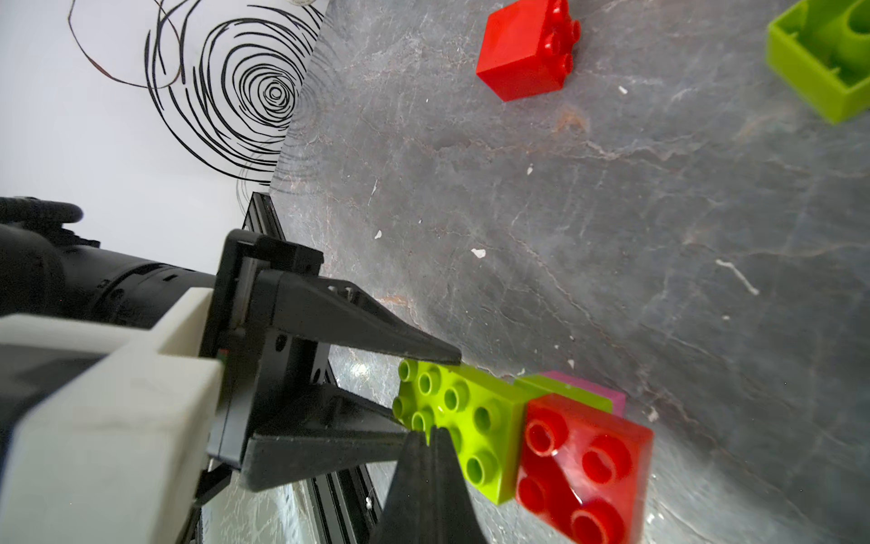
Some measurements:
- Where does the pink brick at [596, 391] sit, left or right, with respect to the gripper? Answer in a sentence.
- Compared with the jaws, the pink brick at [596, 391] is off to the right.
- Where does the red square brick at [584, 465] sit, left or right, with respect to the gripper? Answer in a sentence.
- For alignment with the red square brick at [584, 465], the direction of travel is right.
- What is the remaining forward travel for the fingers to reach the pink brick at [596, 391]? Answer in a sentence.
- Counting only the direction the gripper points, the pink brick at [596, 391] is ahead of the jaw tips by 0.030m.
